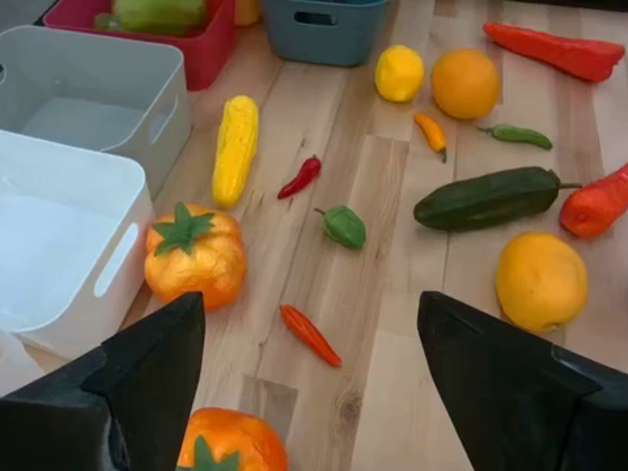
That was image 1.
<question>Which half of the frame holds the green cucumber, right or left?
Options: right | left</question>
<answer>right</answer>
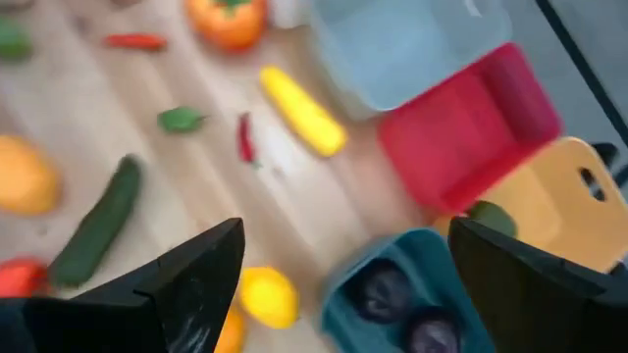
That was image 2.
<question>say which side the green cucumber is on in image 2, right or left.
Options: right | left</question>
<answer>left</answer>
